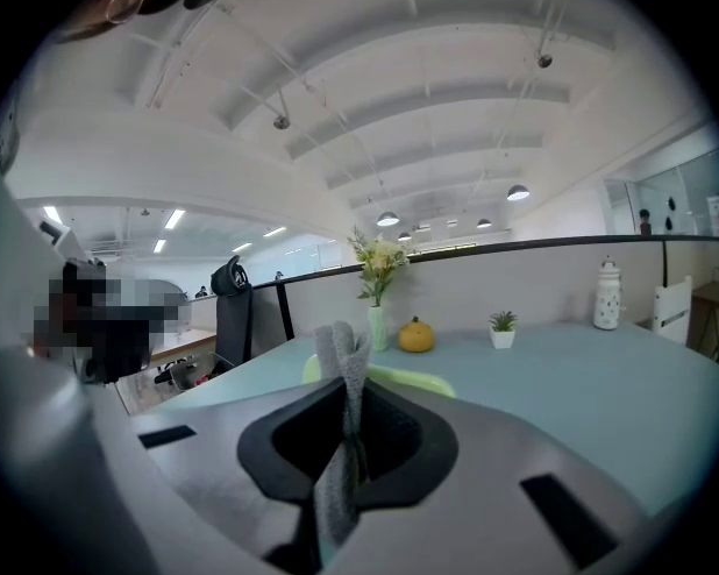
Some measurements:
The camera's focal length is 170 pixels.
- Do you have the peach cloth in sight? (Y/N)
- N
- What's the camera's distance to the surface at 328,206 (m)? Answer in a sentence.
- That's 4.14 meters.
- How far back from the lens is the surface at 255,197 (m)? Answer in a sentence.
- I'd estimate 2.28 meters.
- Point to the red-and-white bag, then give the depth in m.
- I can't see the red-and-white bag here.
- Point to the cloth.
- 342,347
